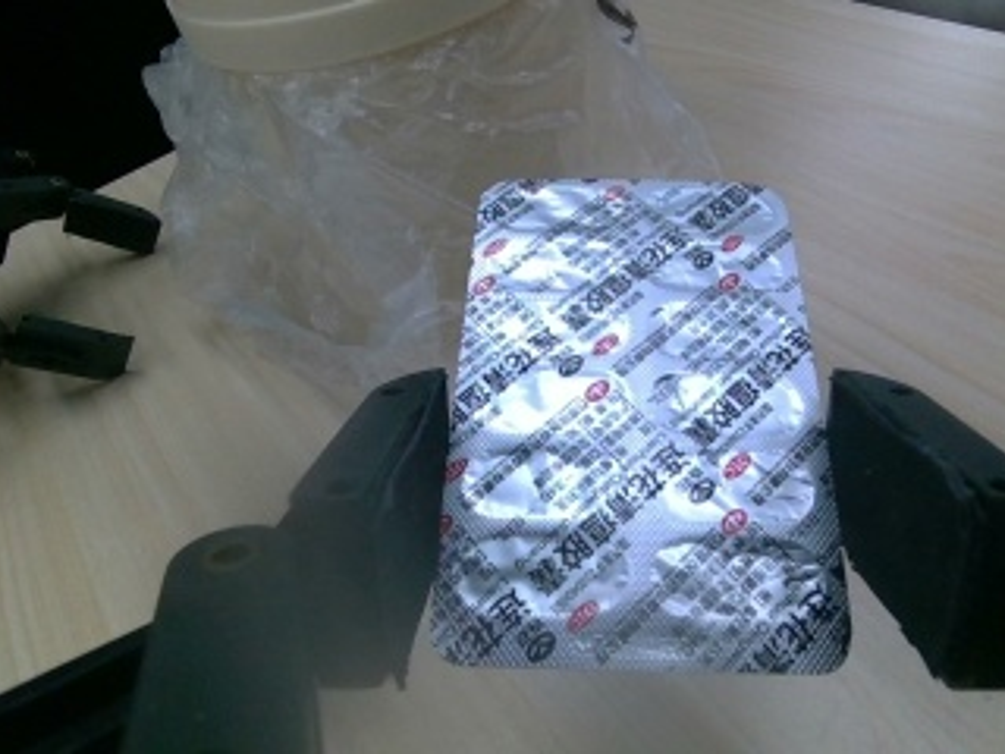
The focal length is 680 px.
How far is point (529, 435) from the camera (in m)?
0.090
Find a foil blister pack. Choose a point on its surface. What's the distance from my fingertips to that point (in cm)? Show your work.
Where the fingertips would meet: pixel (630, 428), depth ~ 11.2 cm
Foil blister pack: pixel (639, 554), depth ~ 8.3 cm
Ahead = object depth - fingertip depth = 8.3 - 11.2 = -2.9 cm
Right of the fingertips ~ -0.1 cm
Down from the fingertips ~ 1.3 cm
Straight-line distance = sqrt(ahead**2 + right**2 + down**2) = sqrt((-2.9)**2 + (-0.1)**2 + 1.3**2) = 3.2 cm
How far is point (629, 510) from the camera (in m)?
0.086
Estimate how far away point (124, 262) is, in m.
0.364
